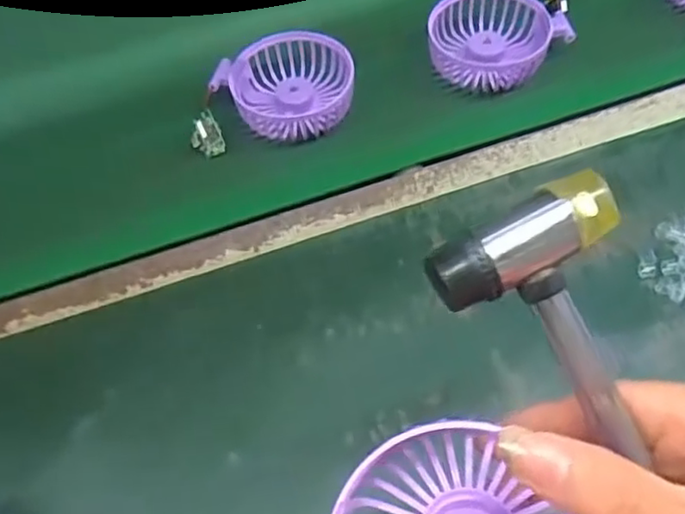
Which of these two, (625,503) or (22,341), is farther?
(22,341)

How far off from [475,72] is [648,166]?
0.136 meters

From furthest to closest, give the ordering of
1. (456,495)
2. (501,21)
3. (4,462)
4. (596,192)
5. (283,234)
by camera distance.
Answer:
(501,21), (283,234), (4,462), (456,495), (596,192)

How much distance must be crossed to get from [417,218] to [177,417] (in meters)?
0.186

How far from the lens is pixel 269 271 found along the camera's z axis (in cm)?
41.1

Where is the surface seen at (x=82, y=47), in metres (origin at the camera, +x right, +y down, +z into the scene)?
(-0.322, -0.260, 0.805)

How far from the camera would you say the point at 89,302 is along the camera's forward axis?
401 millimetres

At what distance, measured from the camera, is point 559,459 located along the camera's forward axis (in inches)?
7.49

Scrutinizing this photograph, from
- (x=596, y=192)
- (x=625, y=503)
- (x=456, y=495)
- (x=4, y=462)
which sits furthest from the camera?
(x=4, y=462)

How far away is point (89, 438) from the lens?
35.1cm

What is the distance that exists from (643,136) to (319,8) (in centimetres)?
65.3

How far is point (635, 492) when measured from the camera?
0.184 m

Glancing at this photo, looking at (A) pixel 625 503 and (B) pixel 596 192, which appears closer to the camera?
(A) pixel 625 503

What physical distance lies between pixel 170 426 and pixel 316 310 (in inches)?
4.14

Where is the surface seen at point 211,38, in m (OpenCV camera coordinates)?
(-0.176, -0.293, 0.876)

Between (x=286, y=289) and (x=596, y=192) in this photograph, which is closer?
(x=596, y=192)

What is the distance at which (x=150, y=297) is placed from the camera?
0.403 meters

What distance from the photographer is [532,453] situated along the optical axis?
7.58 inches

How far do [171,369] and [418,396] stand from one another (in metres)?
0.141

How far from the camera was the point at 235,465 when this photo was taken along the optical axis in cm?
34.0

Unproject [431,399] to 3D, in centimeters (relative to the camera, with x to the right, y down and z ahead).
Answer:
(4.8, 7.7, 35.2)

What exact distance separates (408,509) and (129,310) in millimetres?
229

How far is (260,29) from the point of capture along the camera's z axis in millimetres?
904
